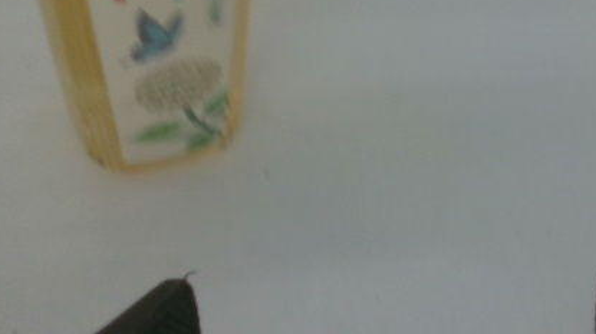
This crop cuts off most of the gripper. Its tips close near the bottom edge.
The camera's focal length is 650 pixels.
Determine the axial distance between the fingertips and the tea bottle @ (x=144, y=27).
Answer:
~8.7 centimeters.
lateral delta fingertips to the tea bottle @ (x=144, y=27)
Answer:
Left 7.0 centimeters.
